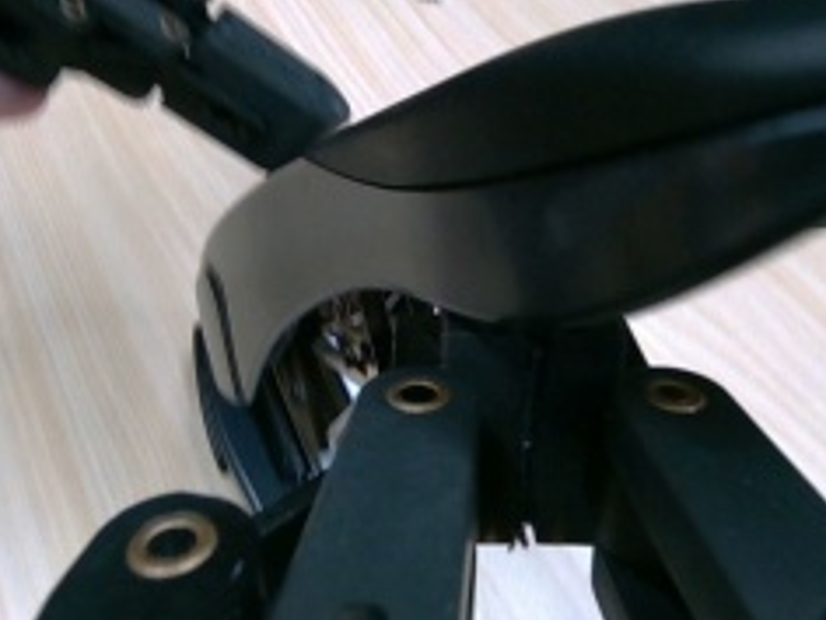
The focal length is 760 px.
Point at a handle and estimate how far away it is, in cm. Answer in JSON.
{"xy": [670, 183], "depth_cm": 5.9}
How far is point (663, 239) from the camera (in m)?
0.061
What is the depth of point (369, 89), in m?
0.376
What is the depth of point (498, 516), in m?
0.082
